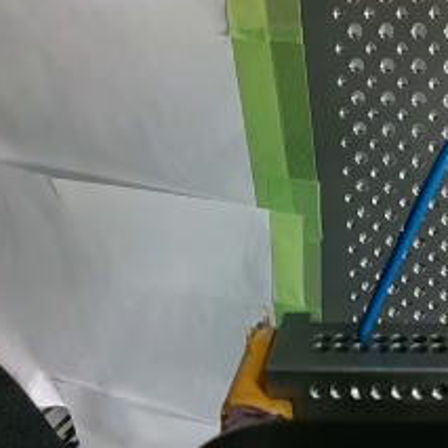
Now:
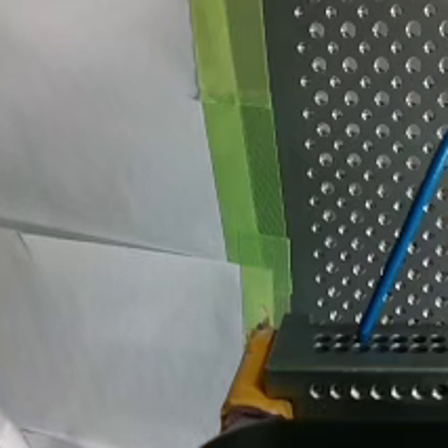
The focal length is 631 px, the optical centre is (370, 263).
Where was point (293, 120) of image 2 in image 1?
[325, 56]
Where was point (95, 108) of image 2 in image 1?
[123, 46]
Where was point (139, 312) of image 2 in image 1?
[169, 259]
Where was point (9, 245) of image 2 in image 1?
[39, 190]
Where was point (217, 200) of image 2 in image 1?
[247, 142]
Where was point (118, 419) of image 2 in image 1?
[148, 368]
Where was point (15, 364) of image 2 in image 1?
[47, 313]
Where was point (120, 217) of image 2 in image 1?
[149, 161]
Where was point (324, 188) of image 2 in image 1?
[357, 128]
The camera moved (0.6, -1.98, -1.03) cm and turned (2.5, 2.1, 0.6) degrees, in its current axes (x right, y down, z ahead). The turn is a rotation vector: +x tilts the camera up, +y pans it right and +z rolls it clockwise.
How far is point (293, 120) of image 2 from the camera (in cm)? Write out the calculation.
In image 1: (325, 56)
Lens distortion: small
Without the rotation = (325, 56) rotated by (-2.5, -2.1, -0.6) degrees = (300, 86)
Disparity in y = 86 - 120 = -34 px
Pixels from centre = 86 - 263 = -177 px
Depth = (focal length * move down - pixels from centre * move ahead) / disparity = (631 * (-1.98) - (-177) * (-1.03)) / (-34) = (-1249.38 - 182.31) / (-34) = -1431.69 / (-34) = 42.1 cm
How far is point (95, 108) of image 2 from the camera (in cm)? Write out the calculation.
In image 1: (123, 46)
Lens distortion: small
Without the rotation = (123, 46) rotated by (-2.5, -2.1, -0.6) degrees = (97, 76)
Disparity in y = 76 - 108 = -32 px
Pixels from centre = 76 - 263 = -187 px
Depth = (focal length * move down - pixels from centre * move ahead) / disparity = (631 * (-1.98) - (-187) * (-1.03)) / (-32) = (-1249.38 - 192.61) / (-32) = -1441.99 / (-32) = 45.1 cm
